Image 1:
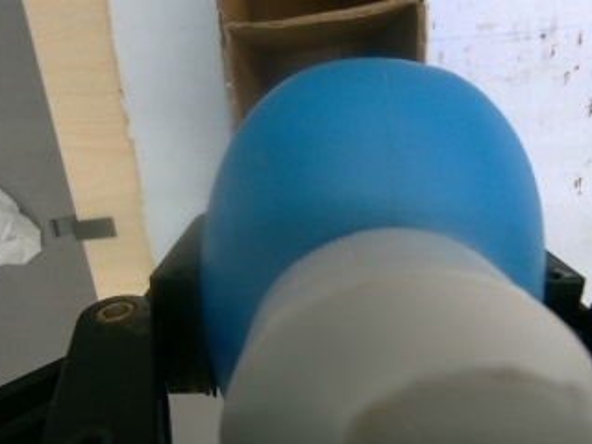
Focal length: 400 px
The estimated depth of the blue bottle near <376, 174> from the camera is 78 mm.
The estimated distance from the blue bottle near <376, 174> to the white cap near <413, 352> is 37 mm.
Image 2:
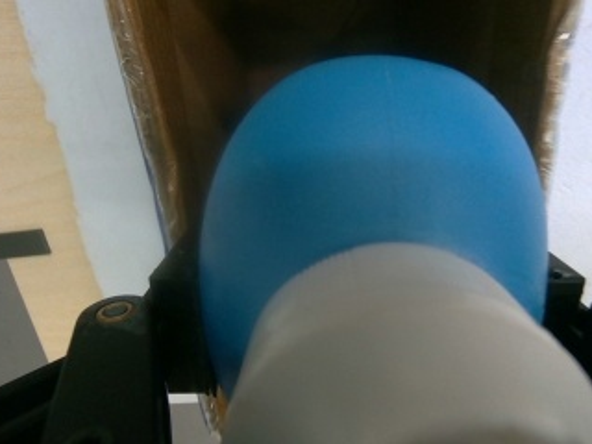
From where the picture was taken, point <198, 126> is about 130 mm away.
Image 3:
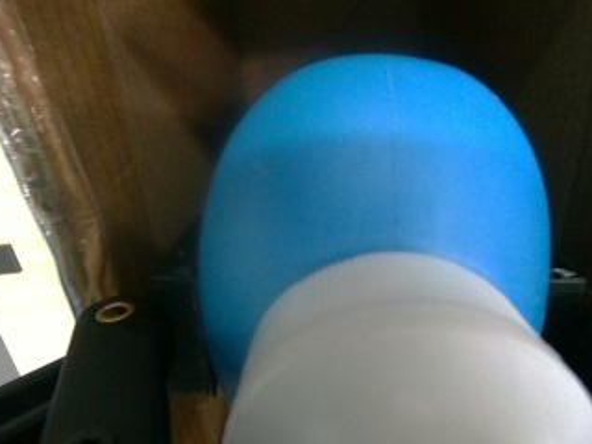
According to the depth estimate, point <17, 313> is 298 mm from the camera.
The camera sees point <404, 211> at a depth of 69 mm.
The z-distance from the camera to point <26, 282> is 285 mm.
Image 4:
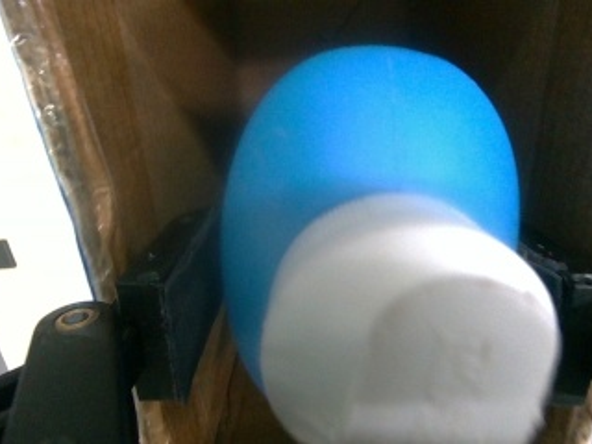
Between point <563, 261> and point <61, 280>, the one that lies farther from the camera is point <61, 280>.
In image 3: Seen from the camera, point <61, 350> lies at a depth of 309 mm.
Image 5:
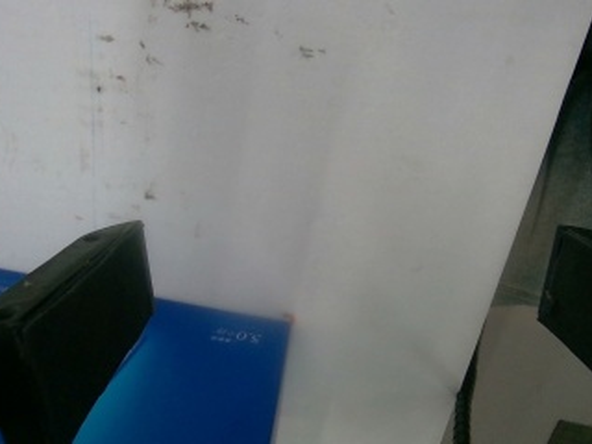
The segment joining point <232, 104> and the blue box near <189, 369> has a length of 168 mm.
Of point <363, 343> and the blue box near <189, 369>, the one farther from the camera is point <363, 343>.
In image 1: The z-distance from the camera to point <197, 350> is 93 mm.
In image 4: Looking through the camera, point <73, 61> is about 67 mm away.
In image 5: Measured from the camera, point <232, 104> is 260 mm away.
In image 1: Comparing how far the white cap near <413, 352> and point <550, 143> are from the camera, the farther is point <550, 143>.
